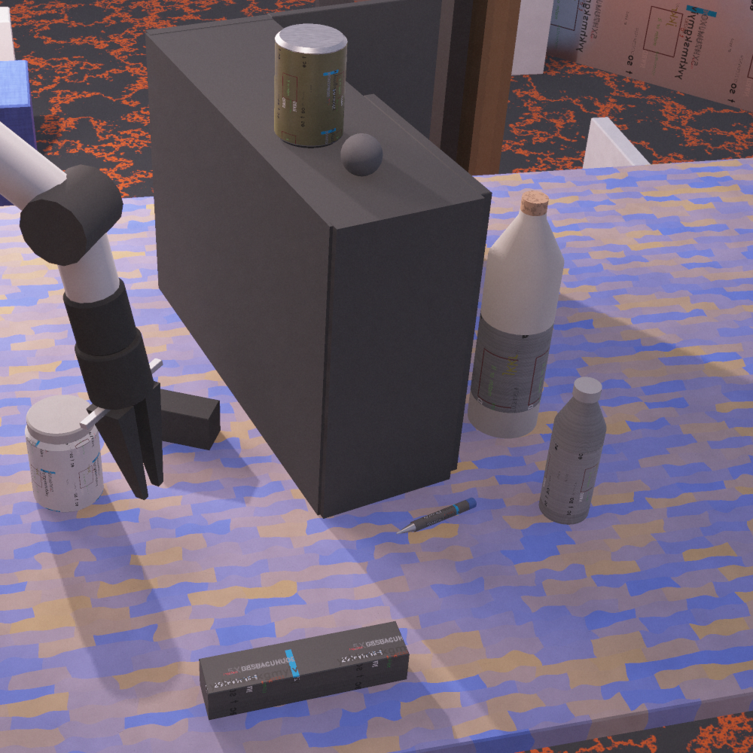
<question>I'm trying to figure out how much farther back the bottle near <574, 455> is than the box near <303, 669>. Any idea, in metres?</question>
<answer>around 0.18 meters</answer>
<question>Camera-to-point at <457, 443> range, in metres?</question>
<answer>around 1.46 meters</answer>
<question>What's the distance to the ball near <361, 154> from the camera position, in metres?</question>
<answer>around 1.24 meters</answer>
